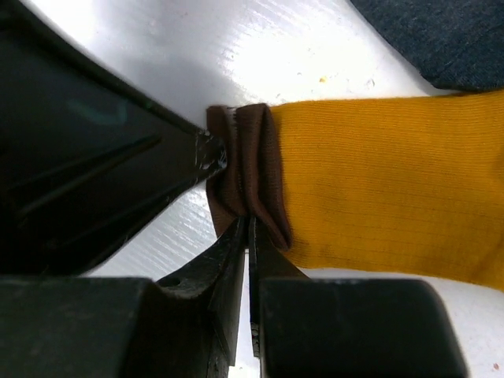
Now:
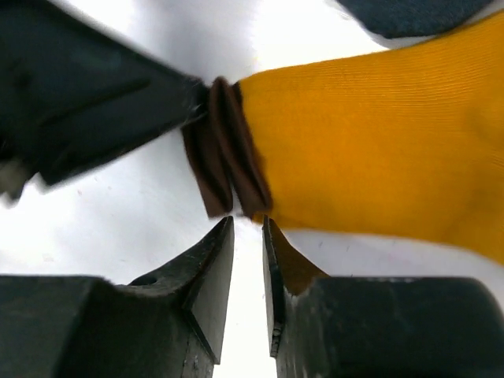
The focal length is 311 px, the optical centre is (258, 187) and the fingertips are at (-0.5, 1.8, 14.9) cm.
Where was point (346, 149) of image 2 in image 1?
[381, 188]
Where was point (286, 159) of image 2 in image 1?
[315, 195]
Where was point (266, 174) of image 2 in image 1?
[291, 209]
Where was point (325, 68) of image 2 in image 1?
[365, 107]
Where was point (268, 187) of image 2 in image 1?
[290, 223]
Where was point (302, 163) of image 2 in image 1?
[334, 200]
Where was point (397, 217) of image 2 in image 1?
[426, 255]
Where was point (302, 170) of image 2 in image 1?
[332, 207]
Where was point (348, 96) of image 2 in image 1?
[386, 136]
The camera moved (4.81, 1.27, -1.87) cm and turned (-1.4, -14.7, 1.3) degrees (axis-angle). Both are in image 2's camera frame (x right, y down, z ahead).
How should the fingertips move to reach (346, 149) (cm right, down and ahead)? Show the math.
Same point in image 1: (381, 188)
Lens distortion: small
Without the rotation = (381, 188) rotated by (1.4, 14.7, -1.3) degrees = (486, 176)
Disparity in x = 486 - 346 = 140 px
Pixels from centre = 486 - 258 = 228 px
Depth = (focal length × move right - pixels from centre × move ahead) / disparity = (311 × 4.81 - 228 × (-1.87)) / 140 = (1495.91 - (-426.36)) / 140 = 1922.27 / 140 = 13.7 cm
Right of the camera = (x - centre x) × depth / focal length = (346 - 258) × 13.7 / 311 = 3.9 cm
Down from the camera = (y - centre y) × depth / focal length = (149 - 187) × 13.7 / 311 = -1.7 cm
From the fingertips = (right, down, depth) - fingertips = (3.9, -1.7, 13.7) - (-0.5, 1.8, 14.9) = (4.4, -3.5, -1.2) cm
Between the fingers? no
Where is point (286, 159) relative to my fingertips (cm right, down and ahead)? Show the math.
Same point in image 1: (315, 195)
Lens distortion: small
Without the rotation = (315, 195) rotated by (1.4, 14.7, -1.3) degrees = (404, 185)
Disparity in x = 404 - 286 = 118 px
Pixels from centre = 404 - 258 = 146 px
Depth = (focal length × move right - pixels from centre × move ahead) / disparity = (311 × 4.81 - 146 × (-1.87)) / 118 = (1495.91 - (-273.02)) / 118 = 1768.93 / 118 = 15.0 cm
Right of the camera = (x - centre x) × depth / focal length = (286 - 258) × 15.0 / 311 = 1.4 cm
Down from the camera = (y - centre y) × depth / focal length = (159 - 187) × 15.0 / 311 = -1.4 cm
From the fingertips = (right, down, depth) - fingertips = (1.4, -1.4, 15.0) - (-0.5, 1.8, 14.9) = (1.9, -3.2, 0.1) cm
Between the fingers? no
